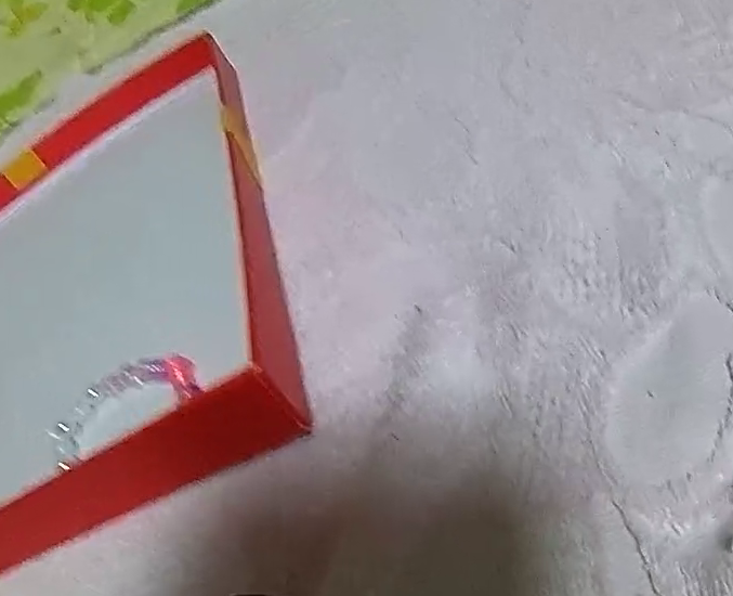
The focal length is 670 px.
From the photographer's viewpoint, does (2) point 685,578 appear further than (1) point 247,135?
No

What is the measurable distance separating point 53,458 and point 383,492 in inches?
4.80

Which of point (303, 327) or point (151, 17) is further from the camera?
point (151, 17)

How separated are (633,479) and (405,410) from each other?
62 millimetres

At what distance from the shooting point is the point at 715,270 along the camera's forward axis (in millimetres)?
162

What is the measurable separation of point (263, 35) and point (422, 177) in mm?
230

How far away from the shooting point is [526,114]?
0.236m

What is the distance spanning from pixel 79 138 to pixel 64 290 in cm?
13.7

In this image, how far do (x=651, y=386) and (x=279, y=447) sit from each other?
98 millimetres

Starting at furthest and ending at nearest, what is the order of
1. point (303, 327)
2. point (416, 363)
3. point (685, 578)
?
point (303, 327)
point (416, 363)
point (685, 578)

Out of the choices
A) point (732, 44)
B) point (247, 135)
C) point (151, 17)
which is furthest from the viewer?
point (151, 17)

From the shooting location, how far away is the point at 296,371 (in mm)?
185

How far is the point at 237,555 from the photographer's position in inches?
6.21

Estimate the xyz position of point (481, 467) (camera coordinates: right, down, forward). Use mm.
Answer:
(27, 39, 150)

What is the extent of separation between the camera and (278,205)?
0.835 ft

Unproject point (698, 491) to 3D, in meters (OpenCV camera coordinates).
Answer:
(0.072, 0.037, 0.125)

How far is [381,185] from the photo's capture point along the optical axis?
23.9 centimetres

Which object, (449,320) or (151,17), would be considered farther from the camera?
(151,17)

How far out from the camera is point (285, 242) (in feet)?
0.778

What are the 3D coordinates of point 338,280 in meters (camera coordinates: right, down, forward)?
(-0.009, -0.006, 0.215)

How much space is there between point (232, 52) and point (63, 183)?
0.438ft

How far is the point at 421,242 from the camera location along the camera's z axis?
21.1 centimetres

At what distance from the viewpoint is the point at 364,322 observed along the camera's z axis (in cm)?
19.8
